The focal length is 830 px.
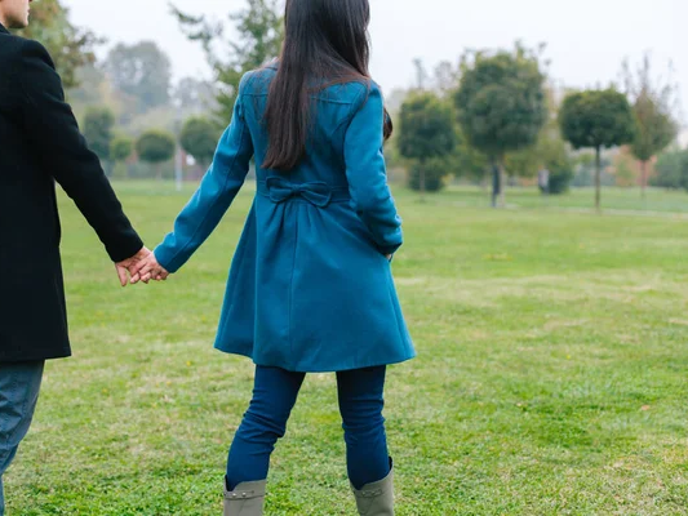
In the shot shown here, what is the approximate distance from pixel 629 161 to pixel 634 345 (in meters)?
51.6

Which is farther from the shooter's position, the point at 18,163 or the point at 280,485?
the point at 280,485

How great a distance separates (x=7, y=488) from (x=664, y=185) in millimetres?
47787

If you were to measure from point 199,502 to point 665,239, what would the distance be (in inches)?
572

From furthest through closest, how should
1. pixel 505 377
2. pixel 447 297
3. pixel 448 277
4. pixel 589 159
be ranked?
pixel 589 159, pixel 448 277, pixel 447 297, pixel 505 377

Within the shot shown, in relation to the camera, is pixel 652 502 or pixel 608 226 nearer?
pixel 652 502

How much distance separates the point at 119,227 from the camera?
2.59 metres

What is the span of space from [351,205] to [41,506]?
5.69ft

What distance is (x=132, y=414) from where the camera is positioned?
14.1 feet

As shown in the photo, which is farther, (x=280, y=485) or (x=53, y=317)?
(x=280, y=485)

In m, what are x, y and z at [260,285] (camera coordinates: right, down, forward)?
(-0.25, 0.08, 2.50)

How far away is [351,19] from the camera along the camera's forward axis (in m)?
2.47

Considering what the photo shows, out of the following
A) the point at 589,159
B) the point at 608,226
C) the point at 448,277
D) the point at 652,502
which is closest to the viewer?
the point at 652,502

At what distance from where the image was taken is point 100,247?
1445cm

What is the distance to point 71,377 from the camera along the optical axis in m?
5.12

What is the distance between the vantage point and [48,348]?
7.76ft

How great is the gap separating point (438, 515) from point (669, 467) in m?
1.10

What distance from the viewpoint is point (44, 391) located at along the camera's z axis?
4.79 meters

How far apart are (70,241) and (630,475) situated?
13.6m

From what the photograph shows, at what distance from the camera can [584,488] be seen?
3266mm

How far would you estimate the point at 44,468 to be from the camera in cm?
351

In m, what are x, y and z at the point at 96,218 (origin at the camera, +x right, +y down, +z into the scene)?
(-0.77, -0.12, 2.54)

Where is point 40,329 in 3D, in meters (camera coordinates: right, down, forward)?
(-0.87, 0.21, 2.36)
